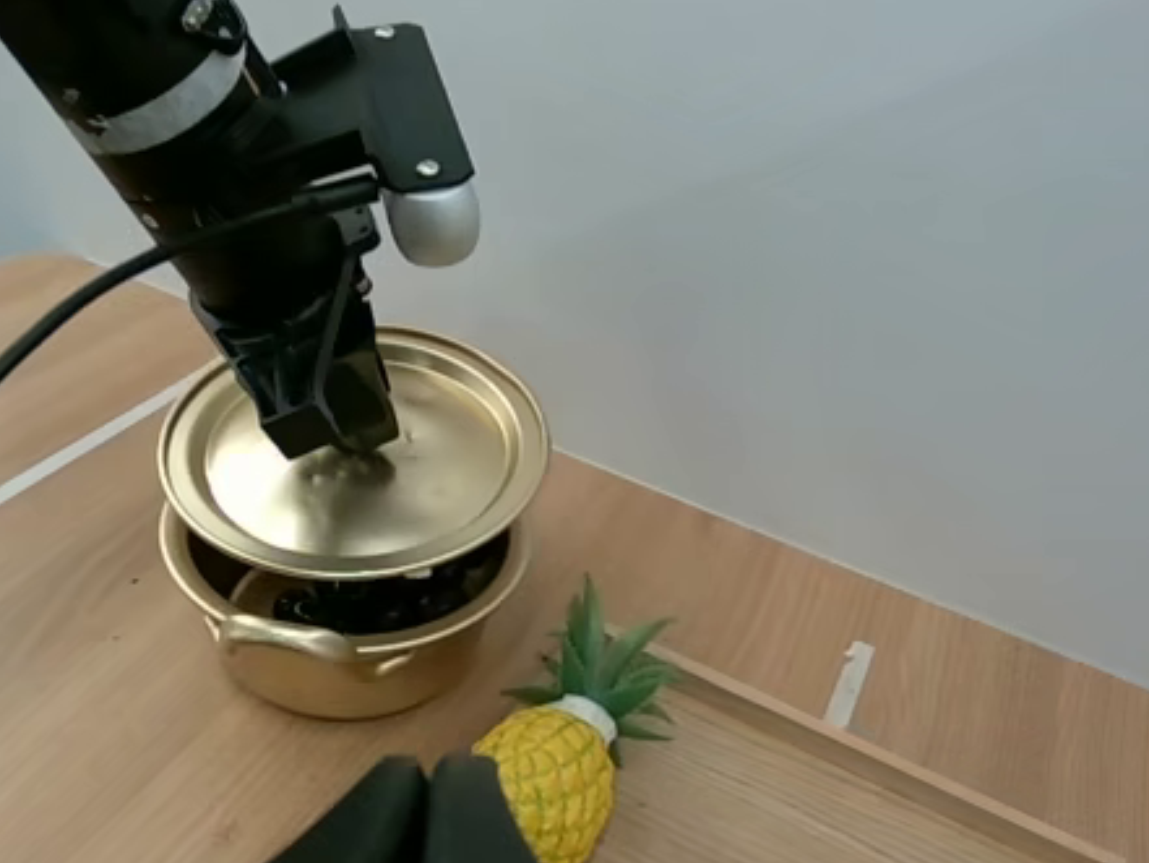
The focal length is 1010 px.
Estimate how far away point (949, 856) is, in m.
0.44
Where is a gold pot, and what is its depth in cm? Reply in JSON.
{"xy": [313, 671], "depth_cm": 41.6}
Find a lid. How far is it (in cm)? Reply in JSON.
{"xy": [329, 514], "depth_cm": 42.0}
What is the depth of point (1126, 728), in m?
0.52
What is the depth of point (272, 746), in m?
0.45
